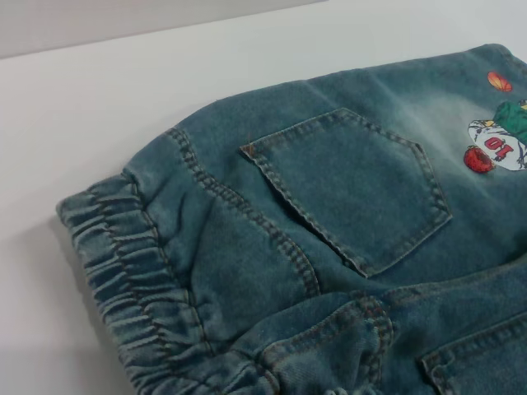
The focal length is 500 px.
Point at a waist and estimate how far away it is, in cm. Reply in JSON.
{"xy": [124, 272], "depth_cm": 28.5}
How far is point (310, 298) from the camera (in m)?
0.299
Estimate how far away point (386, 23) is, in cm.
56.7
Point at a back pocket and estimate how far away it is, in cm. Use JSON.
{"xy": [354, 189], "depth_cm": 38.7}
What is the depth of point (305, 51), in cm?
48.8
